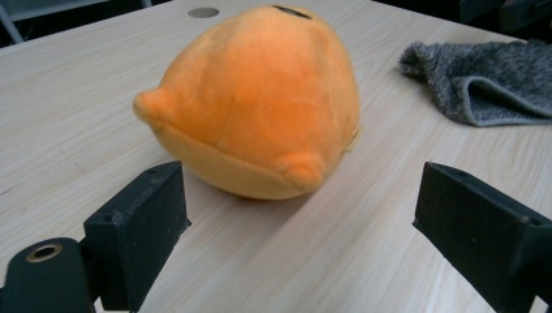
Give me the range from the camera to the spot at (481, 55).
approx. 27.4cm
I need to know which is nearer the camera, the spot at (340, 54) or the spot at (145, 204).
the spot at (145, 204)
Give me the depth of the spot at (323, 290).
approx. 15.8cm
Roughly how far is the spot at (481, 55) from the spot at (145, 204) in the actual scene?
approx. 33.0cm
